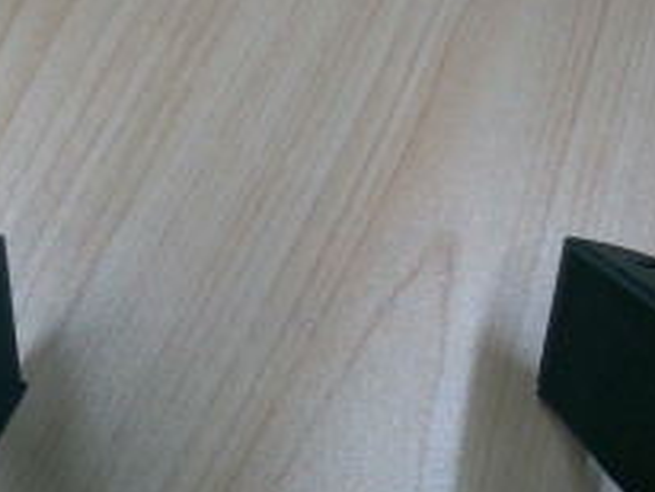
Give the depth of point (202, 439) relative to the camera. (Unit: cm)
about 9.8 centimetres
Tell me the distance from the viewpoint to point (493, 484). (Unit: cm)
about 10.2 centimetres
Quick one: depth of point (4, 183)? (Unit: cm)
about 11.2 centimetres
